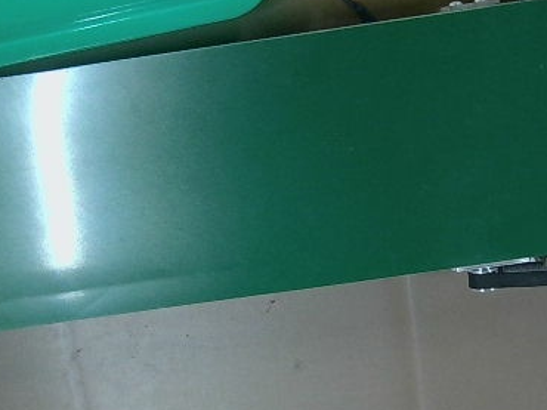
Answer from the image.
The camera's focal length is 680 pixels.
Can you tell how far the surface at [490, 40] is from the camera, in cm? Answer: 37.5
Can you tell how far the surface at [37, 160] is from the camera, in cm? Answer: 41.5
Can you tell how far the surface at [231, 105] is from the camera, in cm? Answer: 39.7
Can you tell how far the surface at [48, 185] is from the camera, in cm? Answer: 41.7
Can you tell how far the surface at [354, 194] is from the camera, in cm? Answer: 39.9
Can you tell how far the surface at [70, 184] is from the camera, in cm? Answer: 41.6
